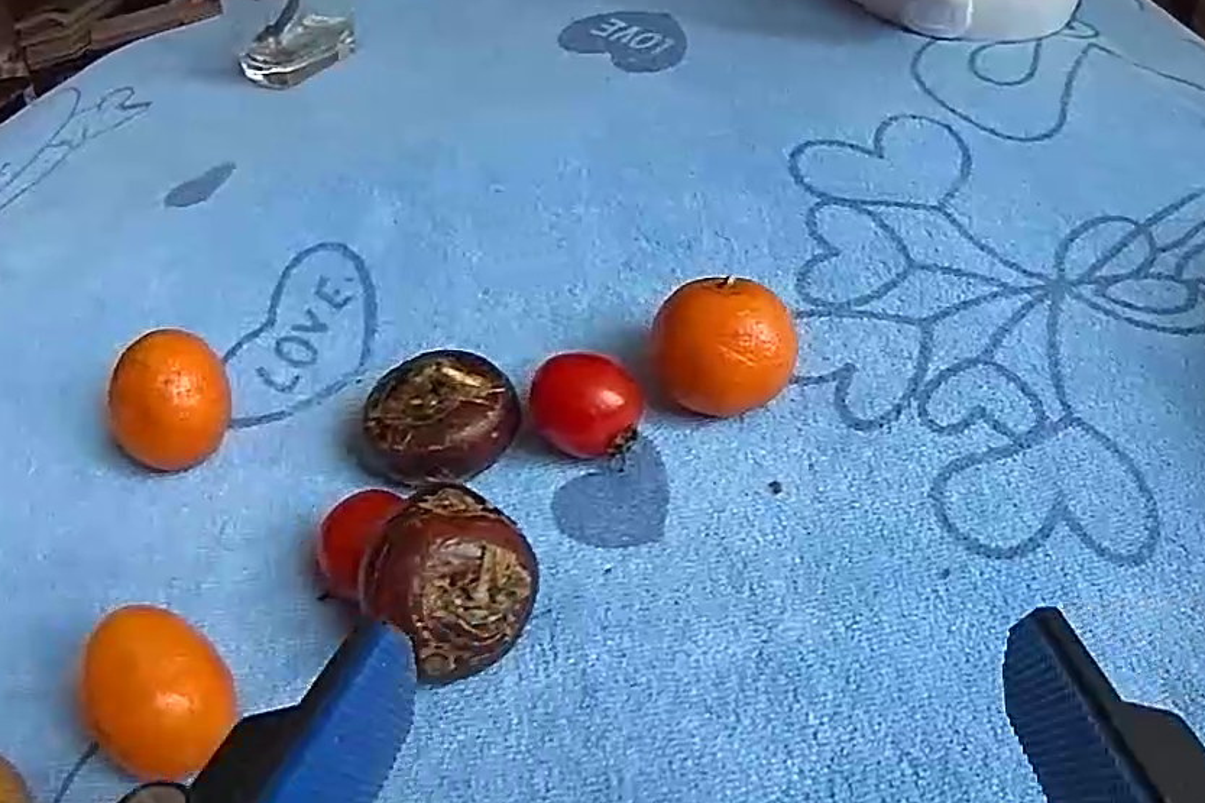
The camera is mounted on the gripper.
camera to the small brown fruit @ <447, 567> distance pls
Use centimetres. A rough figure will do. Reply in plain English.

The small brown fruit @ <447, 567> appears at a camera distance of 17 centimetres.

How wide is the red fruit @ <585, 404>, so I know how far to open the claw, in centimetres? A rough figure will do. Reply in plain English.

A gripper closing on the red fruit @ <585, 404> needs an opening of about 3 centimetres.

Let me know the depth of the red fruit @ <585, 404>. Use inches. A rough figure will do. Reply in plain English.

The camera sees the red fruit @ <585, 404> at a depth of 9 inches.

